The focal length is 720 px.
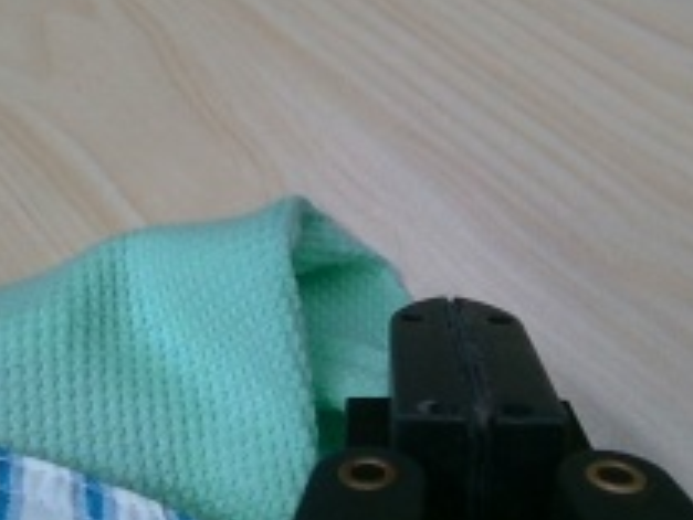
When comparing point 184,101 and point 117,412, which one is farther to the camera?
point 184,101

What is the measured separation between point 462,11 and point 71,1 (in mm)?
113

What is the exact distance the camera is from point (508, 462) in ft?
0.23

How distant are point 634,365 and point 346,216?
68 millimetres

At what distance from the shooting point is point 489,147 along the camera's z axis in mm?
167

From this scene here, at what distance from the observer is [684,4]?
0.18 m

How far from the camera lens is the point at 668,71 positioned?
0.17 m

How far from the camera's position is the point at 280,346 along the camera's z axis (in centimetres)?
9.6

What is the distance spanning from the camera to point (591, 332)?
14.0 cm

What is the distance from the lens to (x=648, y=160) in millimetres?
159

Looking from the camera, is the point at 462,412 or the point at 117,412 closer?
the point at 462,412

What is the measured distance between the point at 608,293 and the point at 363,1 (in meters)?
0.11

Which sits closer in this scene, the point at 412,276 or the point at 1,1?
the point at 412,276

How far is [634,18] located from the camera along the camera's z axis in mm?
182

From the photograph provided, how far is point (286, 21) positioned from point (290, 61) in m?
0.01

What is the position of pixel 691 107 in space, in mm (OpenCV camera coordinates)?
(80, -35, 165)

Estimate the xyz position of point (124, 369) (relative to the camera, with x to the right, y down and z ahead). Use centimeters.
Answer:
(-3.1, 1.5, 10.1)

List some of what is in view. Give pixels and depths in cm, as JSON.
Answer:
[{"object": "green cloth", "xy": [157, 356], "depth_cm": 10.1}]
